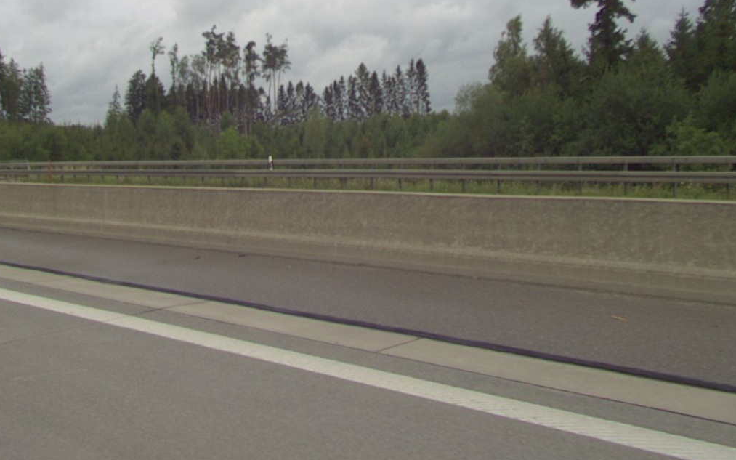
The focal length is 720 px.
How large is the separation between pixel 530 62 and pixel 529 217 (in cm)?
4801

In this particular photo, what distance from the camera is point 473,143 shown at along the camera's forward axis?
50310mm

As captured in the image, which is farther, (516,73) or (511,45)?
(511,45)

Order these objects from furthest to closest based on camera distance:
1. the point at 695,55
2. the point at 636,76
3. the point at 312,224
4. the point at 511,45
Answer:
the point at 511,45 > the point at 695,55 > the point at 636,76 > the point at 312,224

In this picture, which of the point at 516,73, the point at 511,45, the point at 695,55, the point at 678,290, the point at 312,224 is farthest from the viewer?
the point at 511,45

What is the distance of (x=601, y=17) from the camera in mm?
58627

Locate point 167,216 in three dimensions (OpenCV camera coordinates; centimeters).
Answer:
(-317, -19, 1122)

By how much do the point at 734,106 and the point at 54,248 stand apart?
1536 inches

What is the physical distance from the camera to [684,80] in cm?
4858

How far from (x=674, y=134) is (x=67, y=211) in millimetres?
38472

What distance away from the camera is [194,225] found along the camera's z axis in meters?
10.9

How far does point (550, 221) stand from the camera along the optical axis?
7.89 metres

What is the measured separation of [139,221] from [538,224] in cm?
663

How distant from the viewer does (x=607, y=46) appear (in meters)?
58.9

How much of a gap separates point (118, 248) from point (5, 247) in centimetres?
199

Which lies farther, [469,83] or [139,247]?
[469,83]

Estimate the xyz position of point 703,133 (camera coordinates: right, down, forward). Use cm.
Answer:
(1691, -492, 3914)

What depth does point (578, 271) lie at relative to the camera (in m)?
7.73

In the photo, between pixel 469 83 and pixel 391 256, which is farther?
pixel 469 83

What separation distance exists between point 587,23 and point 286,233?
55.3 m

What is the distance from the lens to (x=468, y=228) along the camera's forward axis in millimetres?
8406

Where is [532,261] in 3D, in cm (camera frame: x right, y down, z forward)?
(169, 29, 795)

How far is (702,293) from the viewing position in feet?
23.3
